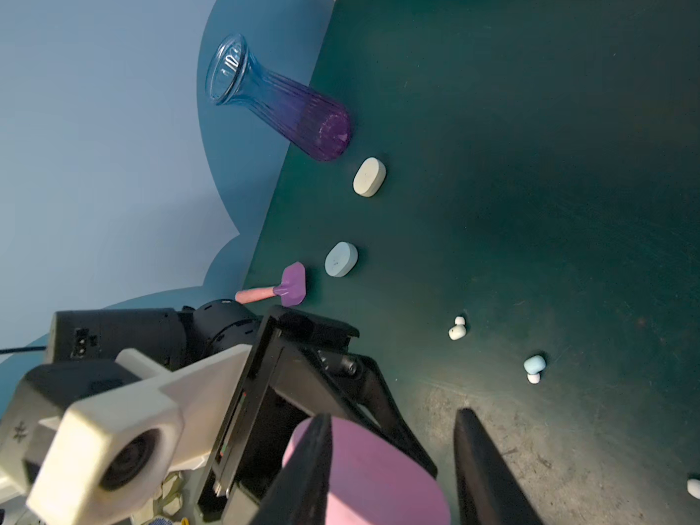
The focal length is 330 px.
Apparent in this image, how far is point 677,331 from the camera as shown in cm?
27.5

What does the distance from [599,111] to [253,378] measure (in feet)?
1.368

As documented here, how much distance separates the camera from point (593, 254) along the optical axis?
0.325 meters

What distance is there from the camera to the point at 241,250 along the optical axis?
0.773 m

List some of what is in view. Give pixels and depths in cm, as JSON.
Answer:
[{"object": "small purple shovel", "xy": [287, 287], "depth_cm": 63.4}]

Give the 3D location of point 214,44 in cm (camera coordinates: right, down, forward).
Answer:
(-24.5, -37.2, 61.4)

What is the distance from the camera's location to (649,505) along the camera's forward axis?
277 mm

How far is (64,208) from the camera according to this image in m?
0.574

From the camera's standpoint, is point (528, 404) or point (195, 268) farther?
point (195, 268)

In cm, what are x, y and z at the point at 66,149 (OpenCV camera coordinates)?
(-43.4, -16.4, 55.0)

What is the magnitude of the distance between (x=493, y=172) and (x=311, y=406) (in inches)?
14.31

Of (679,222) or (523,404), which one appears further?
(523,404)

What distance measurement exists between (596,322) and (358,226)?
0.352 meters

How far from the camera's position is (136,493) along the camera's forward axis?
0.130 meters

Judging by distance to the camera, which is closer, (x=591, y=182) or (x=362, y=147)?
(x=591, y=182)

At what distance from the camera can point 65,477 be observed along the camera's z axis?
0.115 m

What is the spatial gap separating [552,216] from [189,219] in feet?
2.092

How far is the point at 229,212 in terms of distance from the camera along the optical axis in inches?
28.66
